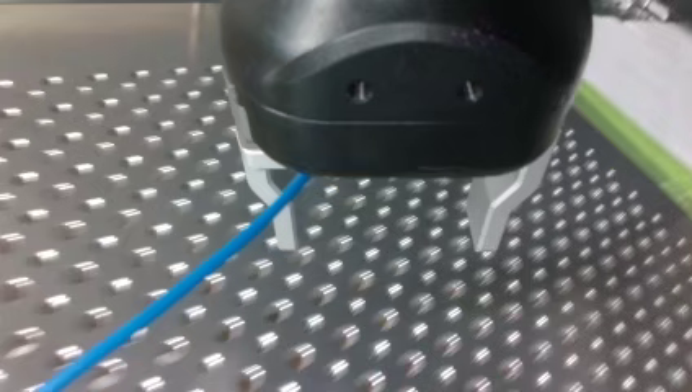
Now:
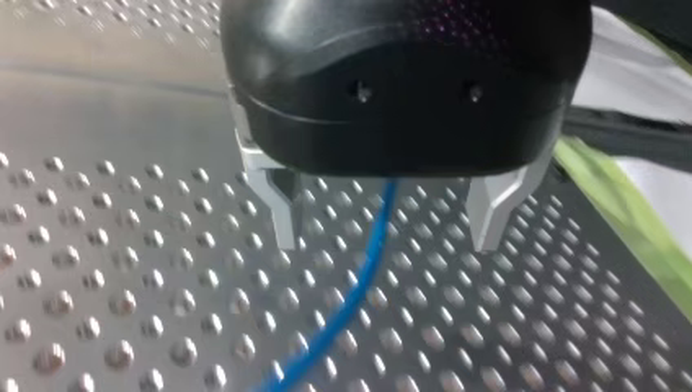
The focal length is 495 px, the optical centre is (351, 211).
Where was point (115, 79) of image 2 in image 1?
out of view
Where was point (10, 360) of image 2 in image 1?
[153, 214]
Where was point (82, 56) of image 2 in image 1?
out of view
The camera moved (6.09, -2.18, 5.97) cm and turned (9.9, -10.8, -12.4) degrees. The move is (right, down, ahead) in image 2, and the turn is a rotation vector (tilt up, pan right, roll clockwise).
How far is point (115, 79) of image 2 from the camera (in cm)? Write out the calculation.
In image 1: out of view, so can't triangulate
Estimated depth ~ 26.6 cm
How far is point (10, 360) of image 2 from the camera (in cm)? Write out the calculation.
In image 1: (153, 214)
Lens distortion: small
Without the rotation = (153, 214) rotated by (-9.9, 10.8, 12.4) degrees = (248, 266)
Disparity in x = 248 - 10 = 238 px
Pixels from centre = 248 - 351 = -103 px
Depth = (focal length * move right - pixels from centre * move ahead) / disparity = (495 * 6.09 - (-103) * 5.97) / 238 = (3014.55 - (-614.91)) / 238 = 3629.46 / 238 = 15.2 cm
